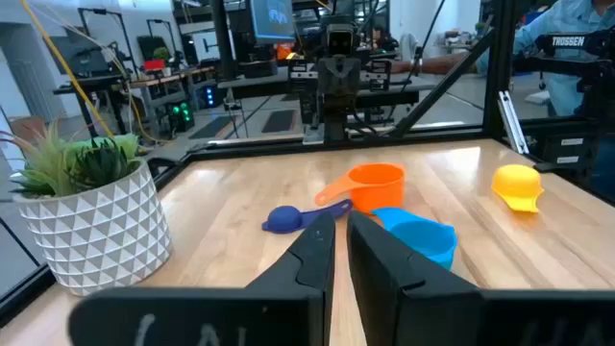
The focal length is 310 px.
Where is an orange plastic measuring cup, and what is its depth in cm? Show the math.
Position in the image: (381, 193)
Endpoints: (325, 188), (404, 188)
Size in the image = 404 - 325 = 79 px
True size ≈ 11.3 cm
Depth = focal length · true size / size in the image = 310 · 11.3 / 79 = 44.3 cm
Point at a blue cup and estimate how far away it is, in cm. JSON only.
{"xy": [428, 235], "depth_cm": 34.7}
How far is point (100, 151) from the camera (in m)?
0.326
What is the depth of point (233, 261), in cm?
38.5
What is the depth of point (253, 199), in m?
0.546
